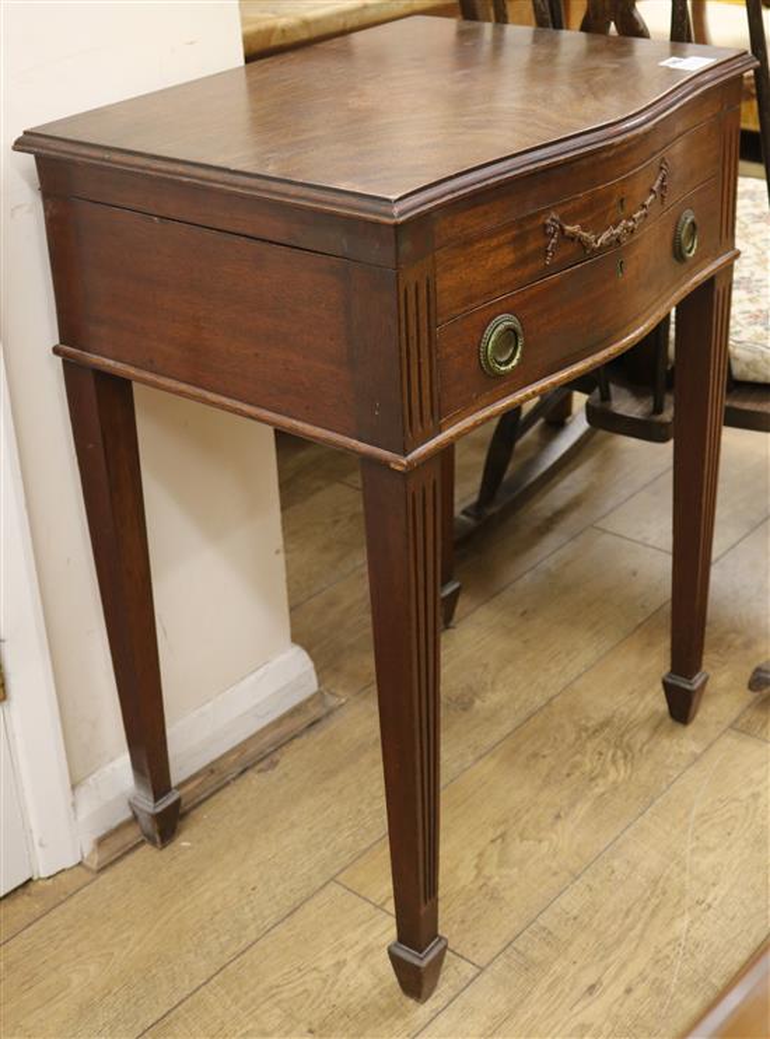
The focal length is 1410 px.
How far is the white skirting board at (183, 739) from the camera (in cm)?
179.1
